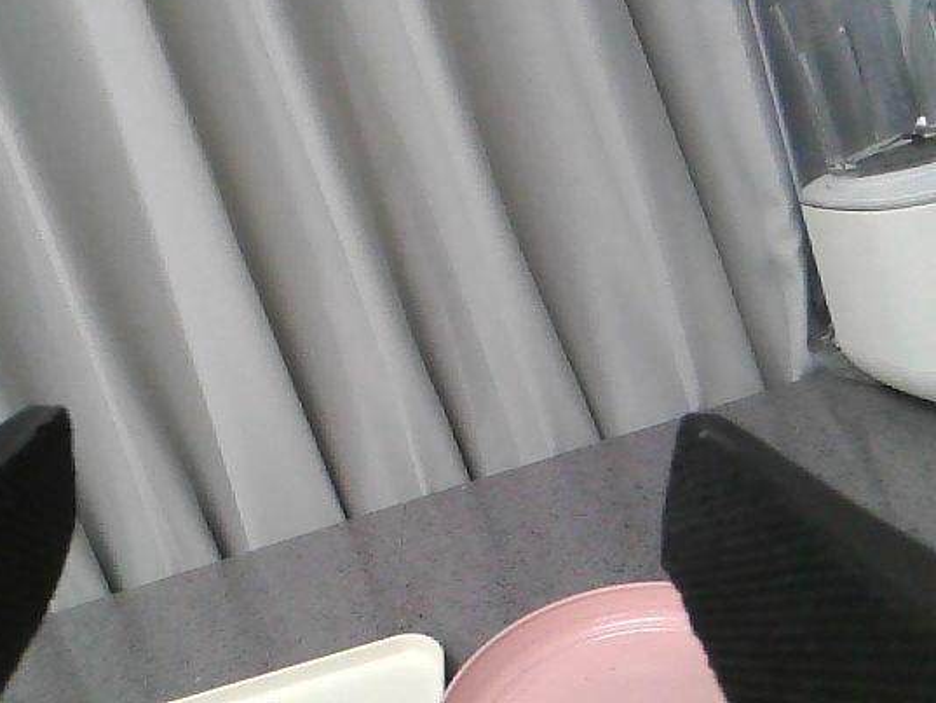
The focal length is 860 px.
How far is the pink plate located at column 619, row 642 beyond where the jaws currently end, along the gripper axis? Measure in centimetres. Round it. Around 28 centimetres to go.
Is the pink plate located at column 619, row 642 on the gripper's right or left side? I'm going with right.
